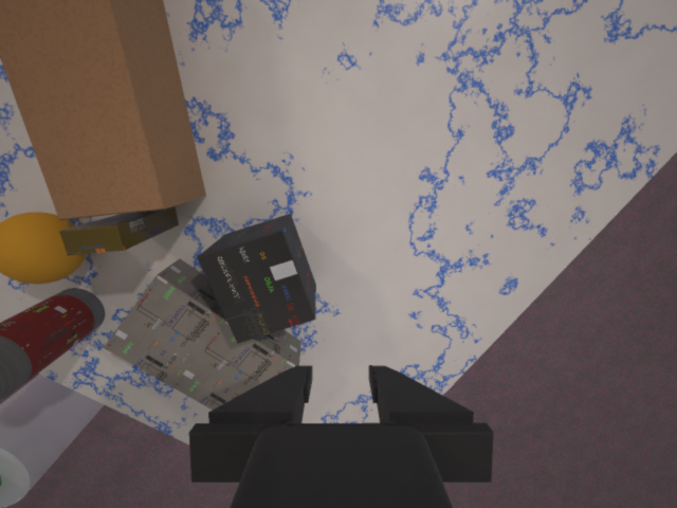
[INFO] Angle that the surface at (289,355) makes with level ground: 89 deg
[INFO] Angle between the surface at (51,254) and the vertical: 39 deg
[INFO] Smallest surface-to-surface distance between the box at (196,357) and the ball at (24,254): 0.055 m
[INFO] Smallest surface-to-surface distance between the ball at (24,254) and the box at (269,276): 0.108 m
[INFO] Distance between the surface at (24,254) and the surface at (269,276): 0.175 m
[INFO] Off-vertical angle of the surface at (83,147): 90 deg
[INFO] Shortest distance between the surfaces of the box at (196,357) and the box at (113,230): 0.031 m
